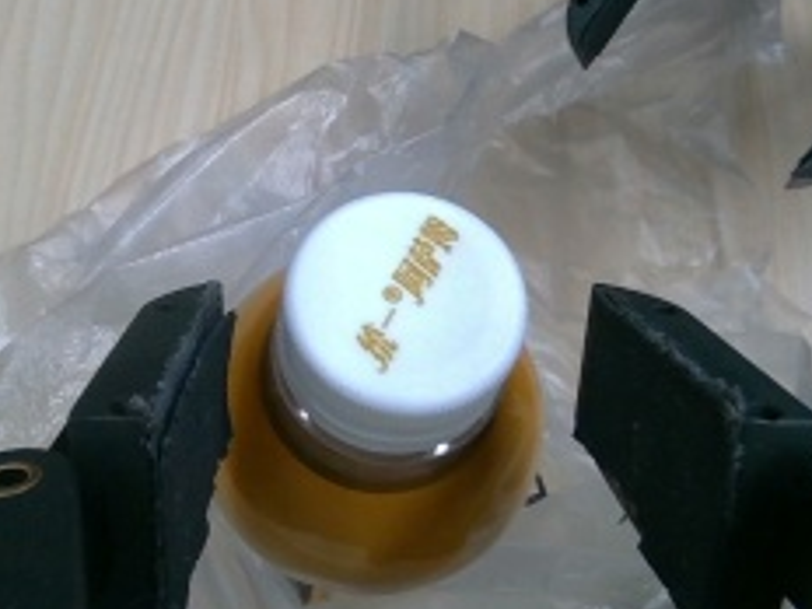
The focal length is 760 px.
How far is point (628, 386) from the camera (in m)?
0.088
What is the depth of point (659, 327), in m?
0.085
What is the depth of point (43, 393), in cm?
17.6
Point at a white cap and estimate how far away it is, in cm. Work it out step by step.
Pixel: (397, 337)
Endpoints: (370, 450), (433, 196)
Apparent size = √((433 - 370)² + (450 - 196)²) = 262 px
True size ≈ 2.7 cm
Distance = focal length × true size / apparent size = 760 × 2.7 / 262 = 7.8 cm
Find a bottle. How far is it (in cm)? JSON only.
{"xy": [379, 470], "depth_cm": 8.4}
